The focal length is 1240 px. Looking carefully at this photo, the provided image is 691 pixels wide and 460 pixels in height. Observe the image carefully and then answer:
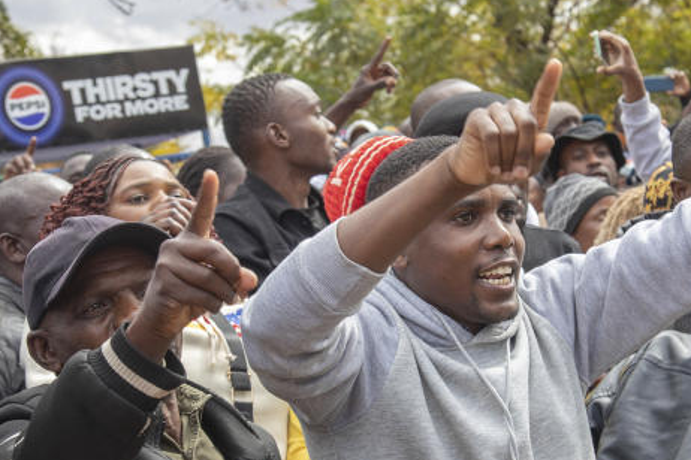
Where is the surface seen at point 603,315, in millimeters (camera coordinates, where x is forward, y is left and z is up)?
(2445, -516, -172)

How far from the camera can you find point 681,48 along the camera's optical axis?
1631 centimetres

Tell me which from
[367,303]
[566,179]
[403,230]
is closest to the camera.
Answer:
[403,230]

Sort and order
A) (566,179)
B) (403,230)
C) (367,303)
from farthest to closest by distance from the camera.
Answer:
1. (566,179)
2. (367,303)
3. (403,230)

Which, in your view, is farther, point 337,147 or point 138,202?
point 337,147

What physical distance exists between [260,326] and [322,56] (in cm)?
1342

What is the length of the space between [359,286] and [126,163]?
1859 mm

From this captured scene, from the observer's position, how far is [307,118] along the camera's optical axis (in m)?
4.88

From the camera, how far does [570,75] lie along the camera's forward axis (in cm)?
1507

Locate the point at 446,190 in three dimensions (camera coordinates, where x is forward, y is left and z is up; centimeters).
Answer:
(184, -15, 6)

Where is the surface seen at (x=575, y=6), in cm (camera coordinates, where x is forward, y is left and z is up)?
(1623, -302, 293)

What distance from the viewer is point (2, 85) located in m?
9.07

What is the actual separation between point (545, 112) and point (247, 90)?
123 inches

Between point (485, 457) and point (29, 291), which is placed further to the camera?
point (29, 291)

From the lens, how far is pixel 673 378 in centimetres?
257

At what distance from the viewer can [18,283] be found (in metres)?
4.09

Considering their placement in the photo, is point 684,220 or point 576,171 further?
point 576,171

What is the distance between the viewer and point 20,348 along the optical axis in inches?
132

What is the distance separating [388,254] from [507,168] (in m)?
0.24

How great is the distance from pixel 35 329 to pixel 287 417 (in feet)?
2.38

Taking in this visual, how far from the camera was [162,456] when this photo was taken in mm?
2347

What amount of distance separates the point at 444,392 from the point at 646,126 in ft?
12.1

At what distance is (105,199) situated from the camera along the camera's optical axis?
3505mm
